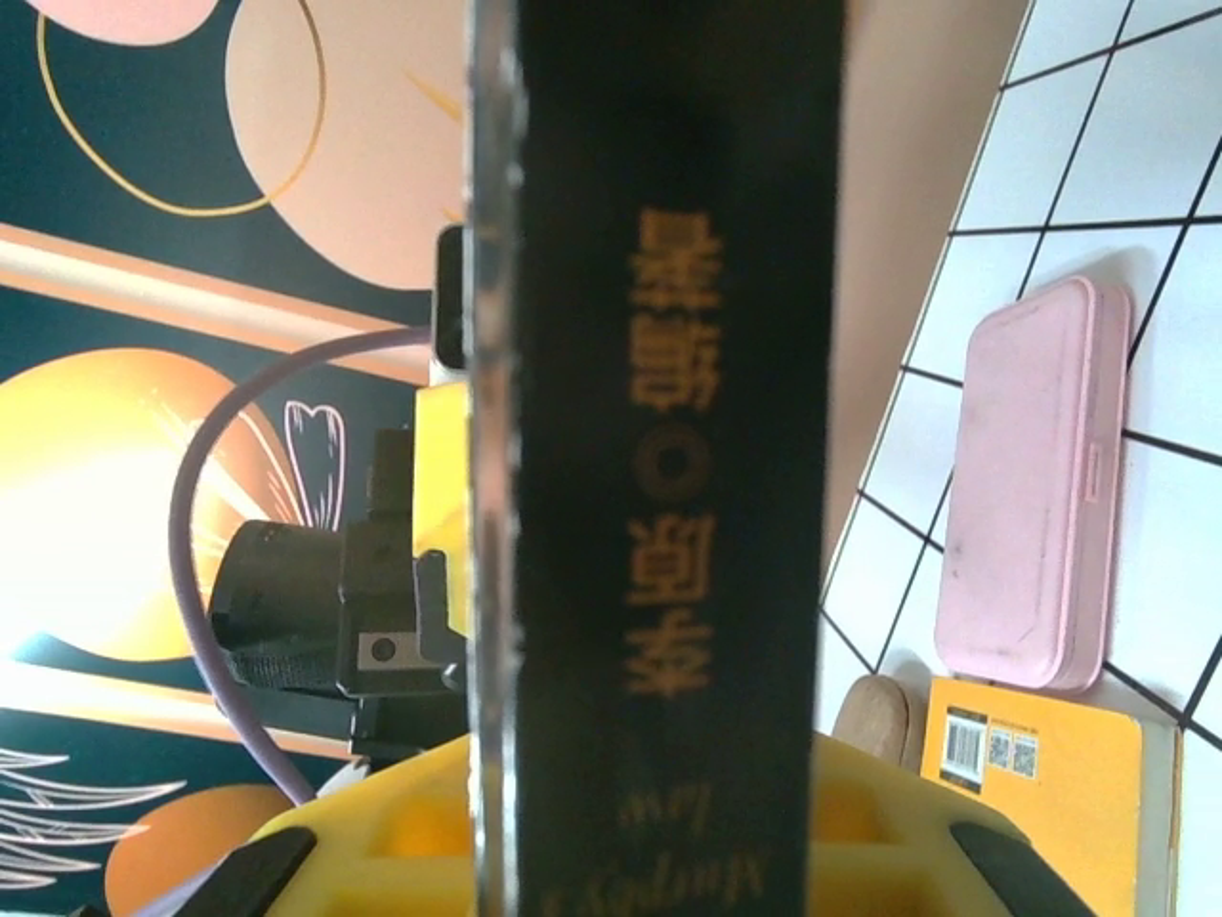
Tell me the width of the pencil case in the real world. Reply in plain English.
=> The real width of the pencil case is roughly 8.7 centimeters.
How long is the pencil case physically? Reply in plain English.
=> End to end, the pencil case spans about 20.4 centimeters.
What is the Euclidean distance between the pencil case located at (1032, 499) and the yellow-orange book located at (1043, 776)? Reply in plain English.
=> Straight-line distance, the pencil case to the yellow-orange book: 12.7 centimeters.
